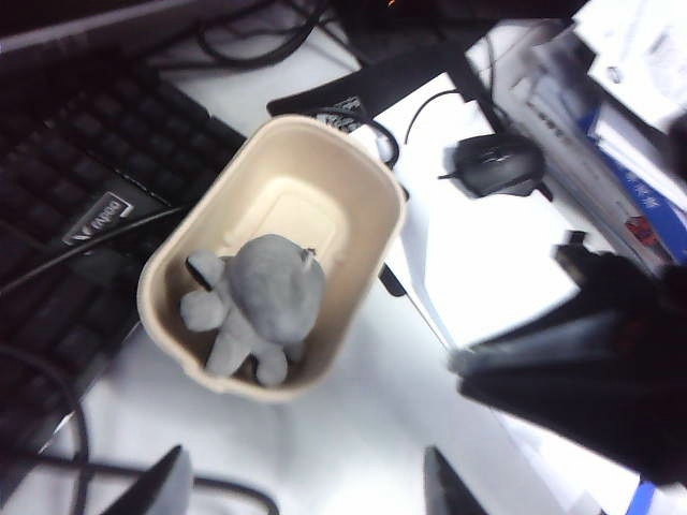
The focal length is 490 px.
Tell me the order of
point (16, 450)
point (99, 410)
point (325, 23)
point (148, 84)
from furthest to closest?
point (325, 23) → point (148, 84) → point (99, 410) → point (16, 450)

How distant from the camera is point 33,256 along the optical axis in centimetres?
26.4

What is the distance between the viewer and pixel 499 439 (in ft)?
1.272

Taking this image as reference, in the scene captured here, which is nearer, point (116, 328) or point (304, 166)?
point (116, 328)

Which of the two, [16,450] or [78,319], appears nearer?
[16,450]

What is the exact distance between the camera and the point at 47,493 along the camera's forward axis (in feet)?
0.865

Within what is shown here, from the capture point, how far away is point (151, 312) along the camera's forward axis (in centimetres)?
24.4

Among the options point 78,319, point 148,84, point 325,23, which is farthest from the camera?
point 325,23

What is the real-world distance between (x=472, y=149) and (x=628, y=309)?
302mm

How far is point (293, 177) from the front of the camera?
14.11 inches

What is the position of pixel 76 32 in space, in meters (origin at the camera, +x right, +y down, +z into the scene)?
(-0.123, -0.101, 0.217)

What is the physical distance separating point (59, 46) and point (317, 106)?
25.5 cm

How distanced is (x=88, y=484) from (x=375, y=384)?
0.191 metres

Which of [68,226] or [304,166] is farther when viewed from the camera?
[304,166]

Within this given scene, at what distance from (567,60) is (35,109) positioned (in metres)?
0.501

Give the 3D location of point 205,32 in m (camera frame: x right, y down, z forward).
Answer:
(-0.127, -0.196, 0.425)

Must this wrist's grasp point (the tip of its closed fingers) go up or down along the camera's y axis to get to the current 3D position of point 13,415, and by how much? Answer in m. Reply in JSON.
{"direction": "down", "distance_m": 0.039}

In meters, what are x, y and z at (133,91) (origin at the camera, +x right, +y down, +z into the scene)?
(-0.144, -0.110, 0.322)

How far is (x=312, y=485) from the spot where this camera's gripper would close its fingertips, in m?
0.251

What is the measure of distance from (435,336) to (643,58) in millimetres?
350

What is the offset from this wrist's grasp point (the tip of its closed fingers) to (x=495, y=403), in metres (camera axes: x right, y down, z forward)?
(0.064, 0.018, 0.094)

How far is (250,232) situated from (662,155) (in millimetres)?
410

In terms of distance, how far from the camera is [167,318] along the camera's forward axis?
25.7 centimetres

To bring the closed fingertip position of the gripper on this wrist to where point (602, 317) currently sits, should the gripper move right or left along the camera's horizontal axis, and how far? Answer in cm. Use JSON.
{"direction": "right", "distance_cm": 11.1}

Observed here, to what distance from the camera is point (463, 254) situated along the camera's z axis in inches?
17.65

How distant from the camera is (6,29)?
194 millimetres

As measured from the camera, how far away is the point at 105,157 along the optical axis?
300mm
